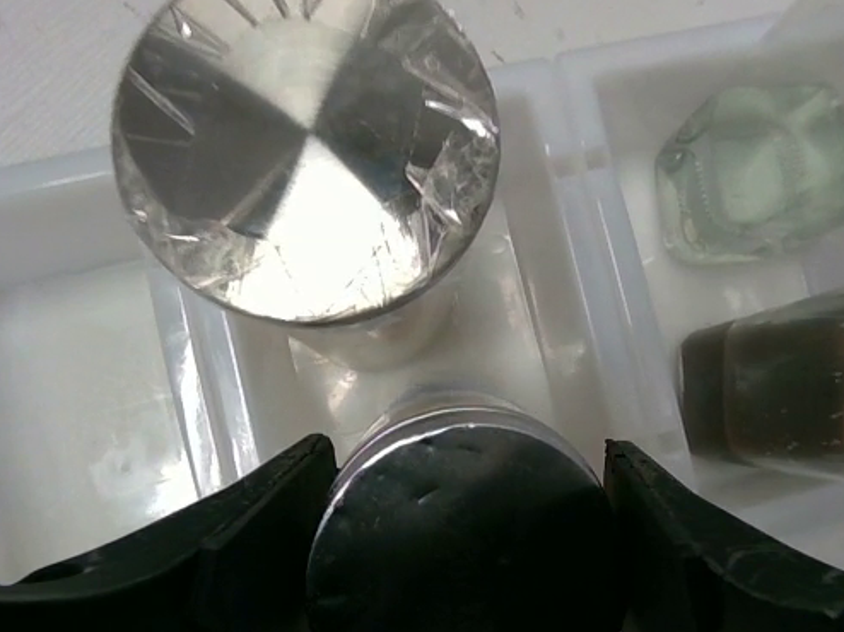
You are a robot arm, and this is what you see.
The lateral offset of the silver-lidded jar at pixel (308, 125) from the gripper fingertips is 2.8 cm to the left.
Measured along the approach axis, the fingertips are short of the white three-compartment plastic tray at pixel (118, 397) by 7.7 cm.
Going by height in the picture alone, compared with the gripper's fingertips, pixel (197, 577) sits lower.
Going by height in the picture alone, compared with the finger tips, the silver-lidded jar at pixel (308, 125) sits higher.
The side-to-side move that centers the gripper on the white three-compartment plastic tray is 14.3 cm to the left.
